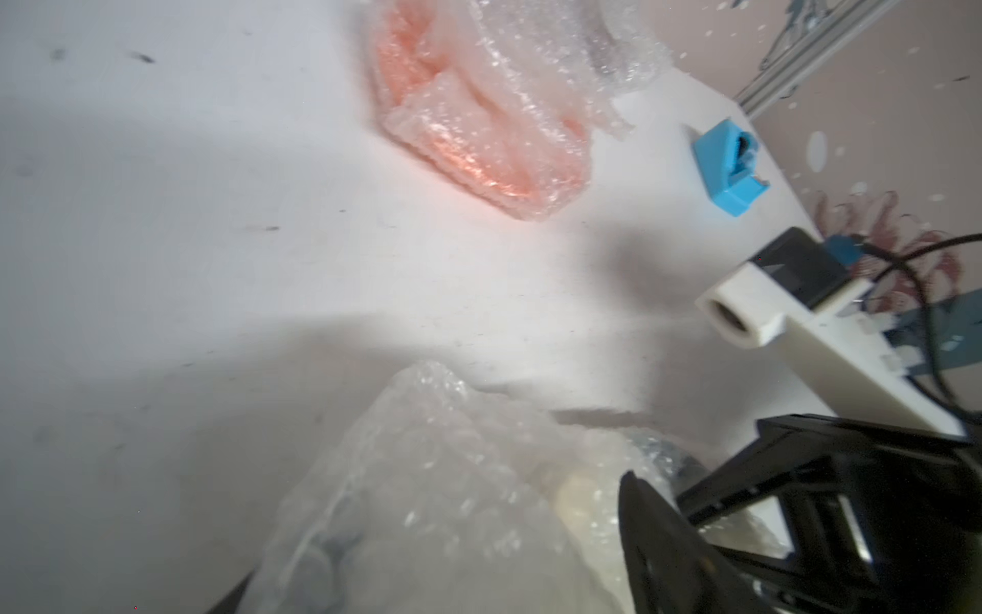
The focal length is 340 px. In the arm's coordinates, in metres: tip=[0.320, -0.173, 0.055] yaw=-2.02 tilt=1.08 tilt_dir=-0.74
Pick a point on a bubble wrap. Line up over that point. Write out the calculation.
Bubble wrap: at (499, 80)
Where the gripper would land: (438, 502)
Gap right in the picture ≈ -0.004 m
Gap up in the picture ≈ 0.166 m
Picture right, in the arm's axes = (cos(yaw), sin(yaw)) = (cos(-2.02), sin(-2.02)) = (-0.434, -0.901)
Picture up, in the arm's axes = (-sin(yaw), cos(yaw)) = (0.901, -0.434)
Move = gap right × picture right + gap up × picture up = -0.004 × (-0.434, -0.901) + 0.166 × (0.901, -0.434) = (0.151, -0.068) m
Target = tip + move = (0.320, -0.173) + (0.151, -0.068) = (0.471, -0.241) m
Length of the move = √(0.151² + (-0.068)²) = 0.166 m
Lined up before the move (within 0.02 m)? 0.166 ≥ 0.02, so no
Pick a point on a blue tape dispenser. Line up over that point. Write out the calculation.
Blue tape dispenser: at (728, 148)
Where the gripper would land: (438, 502)
Gap right in the picture ≈ 0.300 m
Gap up in the picture ≈ 0.330 m
Picture right, in the arm's axes = (cos(yaw), sin(yaw)) = (cos(-2.02), sin(-2.02)) = (-0.434, -0.901)
Picture up, in the arm's axes = (-sin(yaw), cos(yaw)) = (0.901, -0.434)
Move = gap right × picture right + gap up × picture up = 0.300 × (-0.434, -0.901) + 0.330 × (0.901, -0.434) = (0.167, -0.414) m
Target = tip + move = (0.320, -0.173) + (0.167, -0.414) = (0.487, -0.587) m
Length of the move = √(0.167² + (-0.414)²) = 0.446 m
Lined up before the move (within 0.02 m)? 0.446 ≥ 0.02, so no
